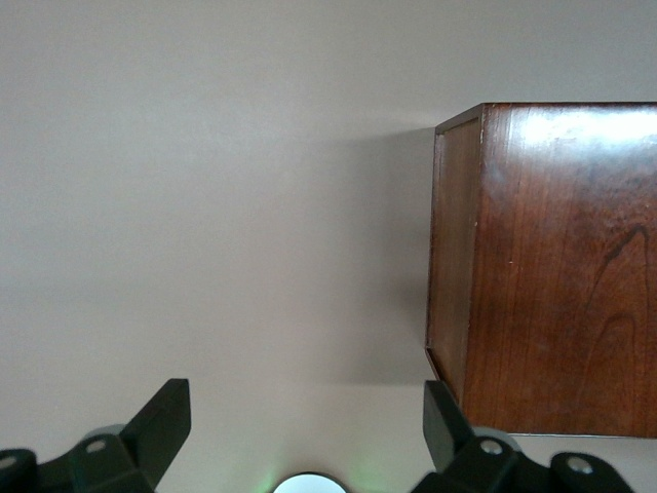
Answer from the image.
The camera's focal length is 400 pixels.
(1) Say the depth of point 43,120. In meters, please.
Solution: around 0.596 m
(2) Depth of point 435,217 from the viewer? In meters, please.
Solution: around 0.580 m
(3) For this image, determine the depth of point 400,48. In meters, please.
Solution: around 0.555 m
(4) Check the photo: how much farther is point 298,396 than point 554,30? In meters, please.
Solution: around 0.123 m
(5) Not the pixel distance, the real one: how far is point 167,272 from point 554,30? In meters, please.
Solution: around 0.668 m
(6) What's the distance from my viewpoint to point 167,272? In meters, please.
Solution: around 0.633 m
